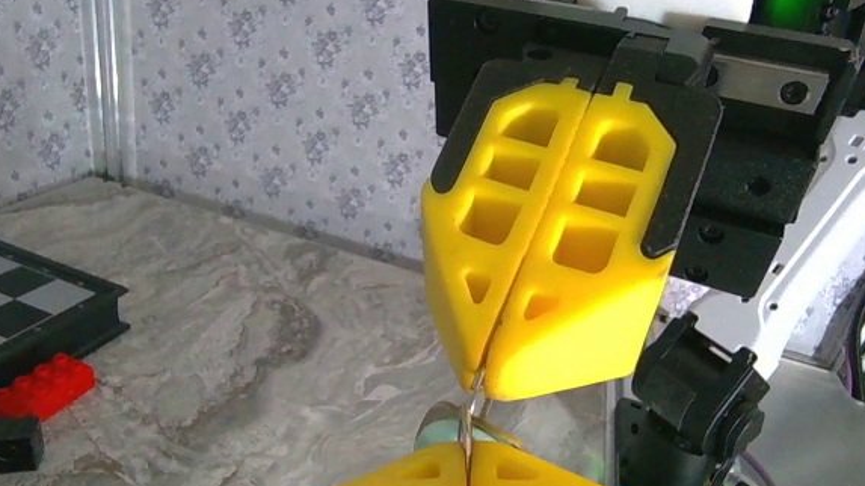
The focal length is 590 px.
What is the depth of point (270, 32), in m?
0.749
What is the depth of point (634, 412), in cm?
53.3
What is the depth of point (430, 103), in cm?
73.9
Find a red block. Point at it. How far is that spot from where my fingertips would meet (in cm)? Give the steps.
Where the fingertips would meet: pixel (465, 478), depth ≈ 9.3 cm
Red block: pixel (38, 394), depth ≈ 42.3 cm
Ahead = object depth - fingertip depth = 42.3 - 9.3 = 33.0 cm
Right of the fingertips ≈ -30.4 cm
Down from the fingertips ≈ 6.5 cm
Straight-line distance = sqrt(ahead^2 + right^2 + down^2) = sqrt(33.0^2 + (-30.4)^2 + 6.5^2) = 45.3 cm
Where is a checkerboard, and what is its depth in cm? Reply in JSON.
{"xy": [35, 308], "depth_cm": 47.4}
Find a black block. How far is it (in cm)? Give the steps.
Pixel: (8, 444)
Edges: (6, 418), (11, 472)
Apparent size = sqrt((11 - 6)^2 + (472 - 418)^2) = 54 px
Physical size ≈ 3.6 cm
Distance from the camera = focal length * physical size / apparent size = 590 * 3.6 / 54 = 39.3 cm
